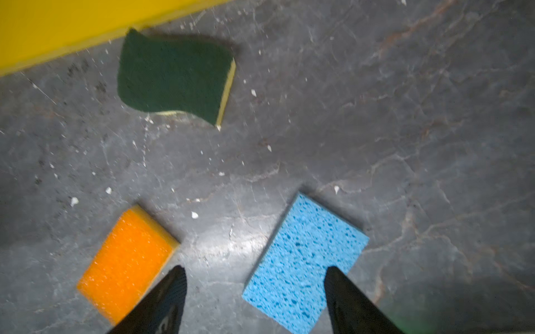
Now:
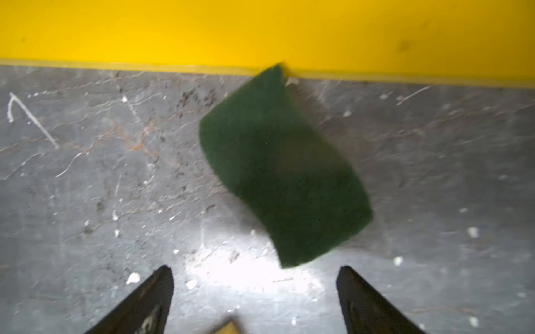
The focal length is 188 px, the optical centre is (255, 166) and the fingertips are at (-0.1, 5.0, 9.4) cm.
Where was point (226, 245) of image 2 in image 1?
[121, 157]
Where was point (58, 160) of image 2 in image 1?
[7, 142]
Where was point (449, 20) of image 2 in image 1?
out of view
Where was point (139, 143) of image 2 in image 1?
[52, 112]
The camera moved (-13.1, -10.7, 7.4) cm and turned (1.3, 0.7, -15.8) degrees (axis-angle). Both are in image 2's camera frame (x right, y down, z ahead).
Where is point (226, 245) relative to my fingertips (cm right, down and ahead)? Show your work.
Same point in image 1: (121, 157)
Lens distortion: small
With the camera's turn undone = (121, 157) rotated by (-1.3, -0.7, 15.8) degrees = (125, 125)
Parallax in y = 125 - 245 = -120 px
Pixels from centre = 125 - 166 = -41 px
Depth = (focal length × move down - pixels from centre × move ahead) / parallax = (188 × (-10.7) - (-41) × 7.4) / (-120) = (-2011.6 - (-303.4)) / (-120) = -1708.2 / (-120) = 14.2 cm
Right of the camera ≈ -2.2 cm
Down from the camera ≈ 5.6 cm
Offset = (right, down, depth) - fingertips = (-2.2, 5.6, 14.2) - (-0.1, 5.0, 9.4) = (-2.1, 0.6, 4.8) cm
Between the fingers? no
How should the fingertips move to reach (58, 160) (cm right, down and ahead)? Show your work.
Same point in image 1: (7, 142)
Lens distortion: small
With the camera's turn undone = (7, 142) rotated by (-1.3, -0.7, 15.8) degrees = (18, 78)
Parallax in y = 78 - 160 = -82 px
Pixels from centre = 78 - 166 = -88 px
Depth = (focal length × move down - pixels from centre × move ahead) / parallax = (188 × (-10.7) - (-88) × 7.4) / (-82) = (-2011.6 - (-651.2)) / (-82) = -1360.4 / (-82) = 16.6 cm
Right of the camera = (x - centre x) × depth / focal length = (58 - 255) × 16.6 / 188 = -17.4 cm
Down from the camera = (y - centre y) × depth / focal length = (160 - 166) × 16.6 / 188 = -0.5 cm
Offset = (right, down, depth) - fingertips = (-17.4, -0.5, 16.6) - (-0.1, 5.0, 9.4) = (-17.3, -5.5, 7.2) cm
Between the fingers? no
